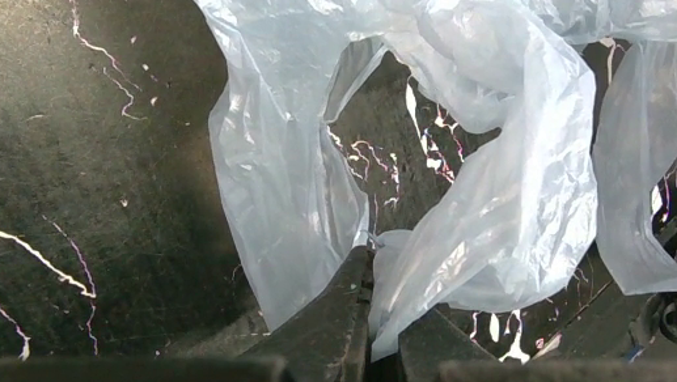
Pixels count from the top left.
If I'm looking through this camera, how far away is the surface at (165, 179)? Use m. The estimated depth of the surface at (165, 179) from the camera is 0.167 meters.
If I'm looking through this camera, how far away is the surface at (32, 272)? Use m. The estimated depth of the surface at (32, 272) from the camera is 0.150 meters.
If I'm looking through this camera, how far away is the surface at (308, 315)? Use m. The estimated depth of the surface at (308, 315) from the camera is 0.098 meters.
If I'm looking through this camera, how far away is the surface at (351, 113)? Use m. The estimated depth of the surface at (351, 113) from the camera is 0.202 meters.
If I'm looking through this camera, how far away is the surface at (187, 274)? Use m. The estimated depth of the surface at (187, 274) from the camera is 0.174 meters.
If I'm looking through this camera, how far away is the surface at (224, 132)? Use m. The estimated depth of the surface at (224, 132) from the camera is 0.168 meters.
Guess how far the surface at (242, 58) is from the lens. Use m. The camera sees the surface at (242, 58) at a depth of 0.165 meters.
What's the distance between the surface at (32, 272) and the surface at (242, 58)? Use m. The segment joining the surface at (32, 272) and the surface at (242, 58) has a length of 0.079 meters.
